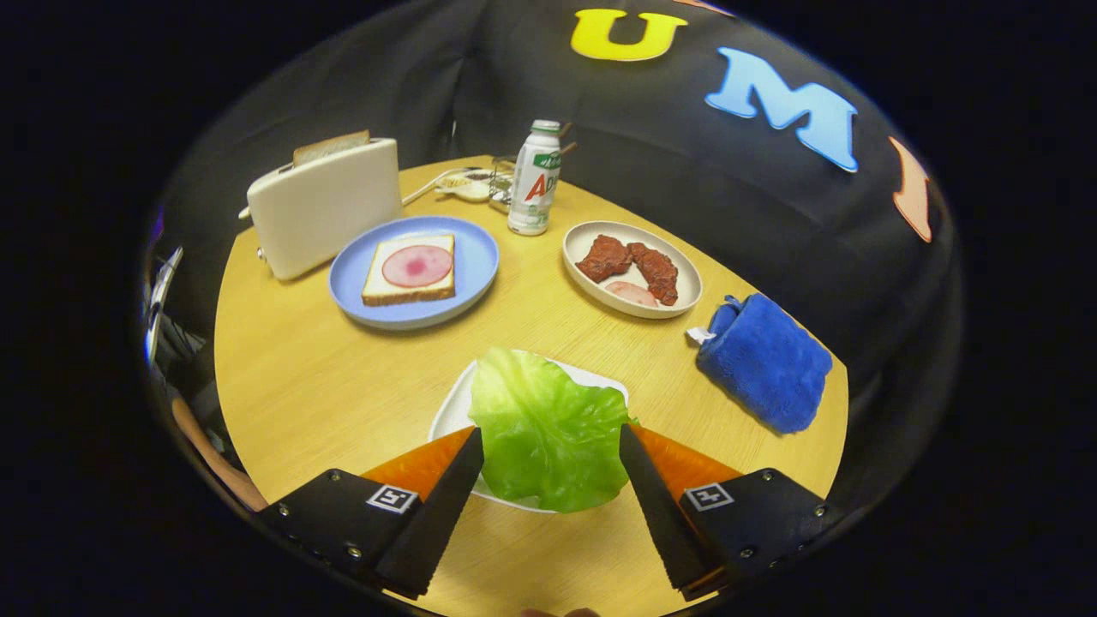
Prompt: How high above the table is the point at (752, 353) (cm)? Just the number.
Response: 5.8

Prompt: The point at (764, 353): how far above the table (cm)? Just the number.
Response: 6.2

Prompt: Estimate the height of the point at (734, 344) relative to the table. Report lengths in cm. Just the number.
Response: 5.5

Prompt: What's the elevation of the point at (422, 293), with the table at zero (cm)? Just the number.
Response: 1.6

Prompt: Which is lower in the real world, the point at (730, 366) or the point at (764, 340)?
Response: point at (730, 366)

